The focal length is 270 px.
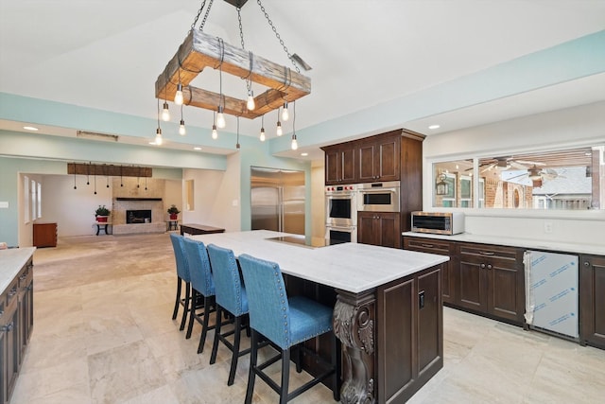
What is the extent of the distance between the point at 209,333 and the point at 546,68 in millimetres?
3996

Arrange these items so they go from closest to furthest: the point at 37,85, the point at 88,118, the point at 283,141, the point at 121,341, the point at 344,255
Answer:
the point at 344,255 < the point at 121,341 < the point at 37,85 < the point at 88,118 < the point at 283,141

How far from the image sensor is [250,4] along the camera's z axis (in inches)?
101

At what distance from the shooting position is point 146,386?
2010 millimetres

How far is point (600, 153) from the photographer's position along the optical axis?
9.37 feet

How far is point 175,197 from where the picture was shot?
12.8 metres

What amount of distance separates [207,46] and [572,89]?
10.1ft

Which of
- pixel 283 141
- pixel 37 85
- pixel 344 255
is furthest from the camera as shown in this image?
pixel 283 141

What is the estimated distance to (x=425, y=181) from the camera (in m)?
4.21

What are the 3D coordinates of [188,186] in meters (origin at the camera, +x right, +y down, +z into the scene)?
(-3.54, -0.47, 8.50)

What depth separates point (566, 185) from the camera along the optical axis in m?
3.08

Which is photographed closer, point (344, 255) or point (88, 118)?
point (344, 255)

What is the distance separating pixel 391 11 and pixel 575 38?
1468 millimetres

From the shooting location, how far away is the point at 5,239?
557 cm

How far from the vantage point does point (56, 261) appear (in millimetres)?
6145

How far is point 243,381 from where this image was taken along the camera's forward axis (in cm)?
205

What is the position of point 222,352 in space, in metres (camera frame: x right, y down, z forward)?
(-0.72, 1.36, 2.47)

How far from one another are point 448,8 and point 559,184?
242 cm

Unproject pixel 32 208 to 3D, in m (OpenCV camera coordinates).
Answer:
(-7.95, 0.19, 8.05)

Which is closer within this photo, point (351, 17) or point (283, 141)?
point (351, 17)

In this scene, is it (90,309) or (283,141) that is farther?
(283,141)

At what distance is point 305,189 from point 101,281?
435 cm

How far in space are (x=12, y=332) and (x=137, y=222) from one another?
11.4 meters
